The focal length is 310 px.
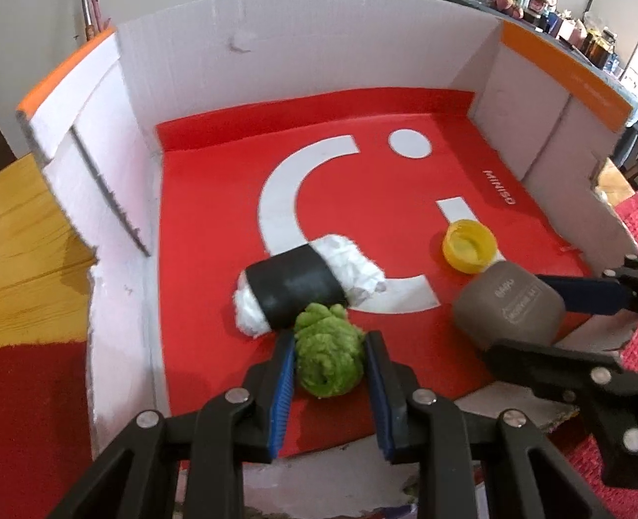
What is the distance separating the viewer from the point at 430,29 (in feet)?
0.517

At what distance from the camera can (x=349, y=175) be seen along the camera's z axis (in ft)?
0.608

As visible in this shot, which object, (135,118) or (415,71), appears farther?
(415,71)

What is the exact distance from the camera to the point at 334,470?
97mm

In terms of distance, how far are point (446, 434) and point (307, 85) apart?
0.207 metres

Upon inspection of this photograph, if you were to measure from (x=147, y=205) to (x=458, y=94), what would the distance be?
0.247 meters

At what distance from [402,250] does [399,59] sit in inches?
5.56

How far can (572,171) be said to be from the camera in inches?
5.75

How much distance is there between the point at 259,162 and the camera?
7.38 inches

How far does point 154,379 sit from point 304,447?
72 mm

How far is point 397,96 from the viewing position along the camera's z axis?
0.668ft

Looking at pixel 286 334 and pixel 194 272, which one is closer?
pixel 286 334

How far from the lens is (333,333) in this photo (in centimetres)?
10.5

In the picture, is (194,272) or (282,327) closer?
(282,327)

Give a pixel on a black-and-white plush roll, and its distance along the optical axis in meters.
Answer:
(303, 284), 0.122 meters

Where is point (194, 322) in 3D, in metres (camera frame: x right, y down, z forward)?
(-0.057, 0.029, 0.129)

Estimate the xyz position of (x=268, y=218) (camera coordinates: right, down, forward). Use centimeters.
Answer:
(-2.8, -2.3, 16.6)

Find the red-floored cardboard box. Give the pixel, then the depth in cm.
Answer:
(211, 177), 18.0 cm

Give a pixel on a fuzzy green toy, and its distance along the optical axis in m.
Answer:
[327, 355], 0.099 m

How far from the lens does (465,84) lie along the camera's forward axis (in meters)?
0.199
